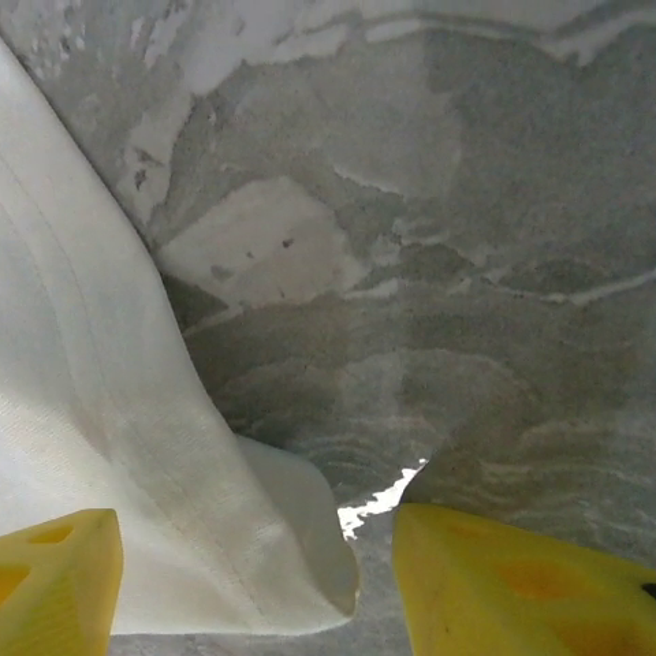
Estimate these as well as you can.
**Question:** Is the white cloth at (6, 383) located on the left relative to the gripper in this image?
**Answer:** yes

